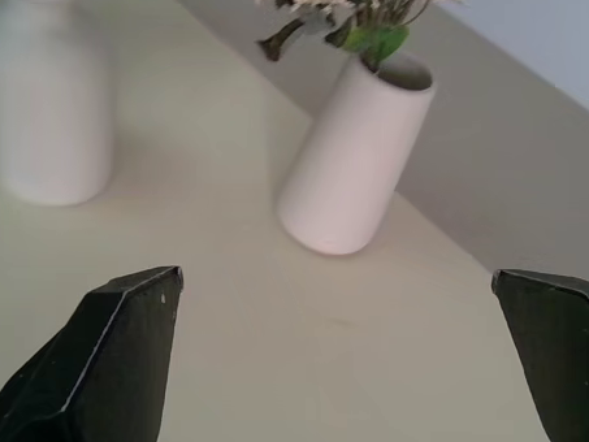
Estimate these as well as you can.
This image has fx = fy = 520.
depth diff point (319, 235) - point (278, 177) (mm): -65
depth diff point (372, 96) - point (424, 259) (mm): -128
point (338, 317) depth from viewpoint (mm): 361
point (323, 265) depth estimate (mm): 388
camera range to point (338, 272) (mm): 389
